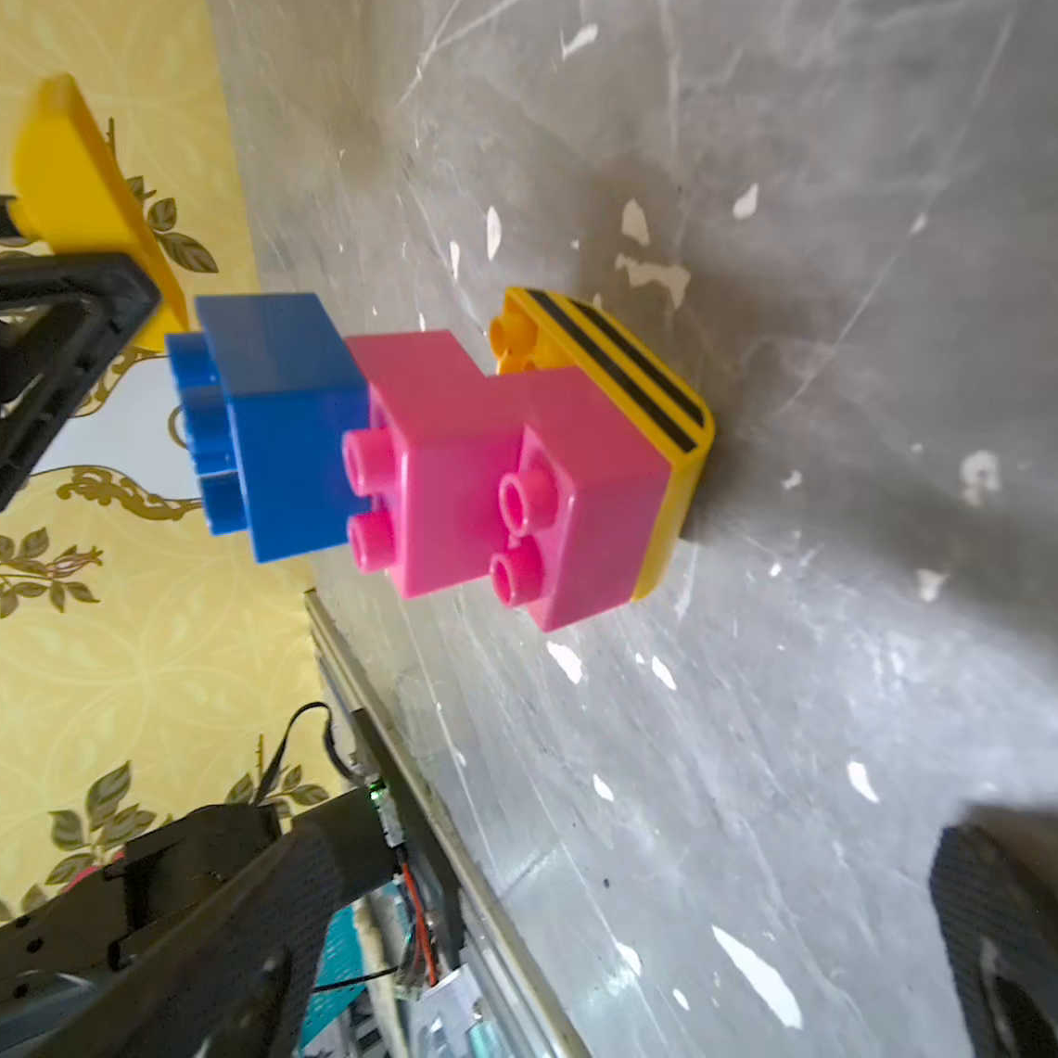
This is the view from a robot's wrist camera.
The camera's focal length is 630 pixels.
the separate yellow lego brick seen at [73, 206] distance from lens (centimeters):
16
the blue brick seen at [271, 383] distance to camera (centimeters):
10
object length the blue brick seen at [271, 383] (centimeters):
4
